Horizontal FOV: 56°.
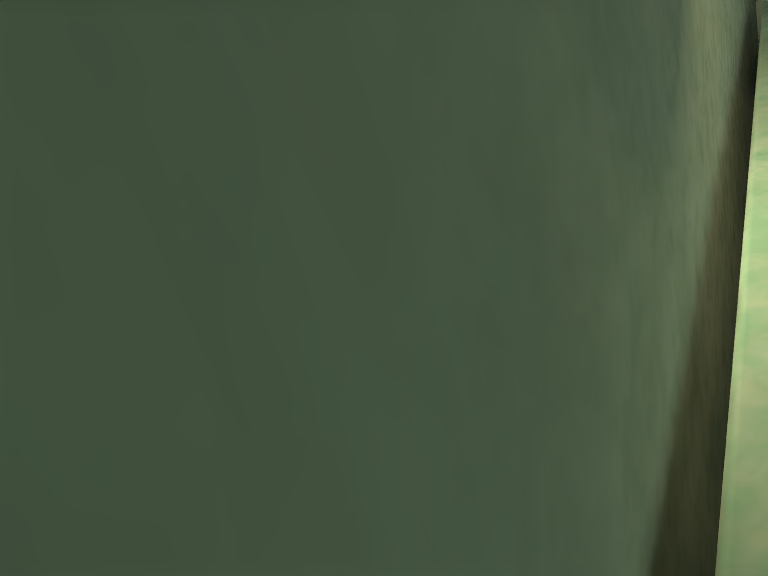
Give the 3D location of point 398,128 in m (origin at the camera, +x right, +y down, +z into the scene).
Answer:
(0.004, -0.044, 0.199)

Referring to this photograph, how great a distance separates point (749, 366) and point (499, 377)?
42.8 cm

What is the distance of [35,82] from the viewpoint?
0.341 ft

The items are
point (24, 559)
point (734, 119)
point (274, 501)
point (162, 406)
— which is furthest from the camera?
point (734, 119)

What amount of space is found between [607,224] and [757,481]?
0.719ft

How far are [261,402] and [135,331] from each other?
0.114ft

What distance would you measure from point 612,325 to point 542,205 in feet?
0.436

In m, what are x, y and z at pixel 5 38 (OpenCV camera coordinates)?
(-0.053, -0.035, 0.100)

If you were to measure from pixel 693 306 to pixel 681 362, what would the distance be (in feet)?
0.365

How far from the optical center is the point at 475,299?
0.240 m

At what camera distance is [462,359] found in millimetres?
229

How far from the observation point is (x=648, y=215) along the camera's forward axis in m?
0.528

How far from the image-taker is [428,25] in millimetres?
219

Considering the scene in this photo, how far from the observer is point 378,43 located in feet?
0.630

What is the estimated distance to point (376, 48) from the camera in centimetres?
19.1

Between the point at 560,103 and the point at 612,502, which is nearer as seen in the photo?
the point at 560,103

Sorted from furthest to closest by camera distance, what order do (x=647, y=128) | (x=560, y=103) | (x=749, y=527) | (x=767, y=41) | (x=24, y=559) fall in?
(x=767, y=41) > (x=647, y=128) > (x=749, y=527) > (x=560, y=103) > (x=24, y=559)

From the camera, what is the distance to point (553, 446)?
0.306 m

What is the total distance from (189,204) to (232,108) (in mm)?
24

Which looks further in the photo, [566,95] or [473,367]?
[566,95]

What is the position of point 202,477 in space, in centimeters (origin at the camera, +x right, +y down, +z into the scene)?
(-3.3, 3.4, 12.9)

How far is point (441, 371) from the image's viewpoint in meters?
0.215
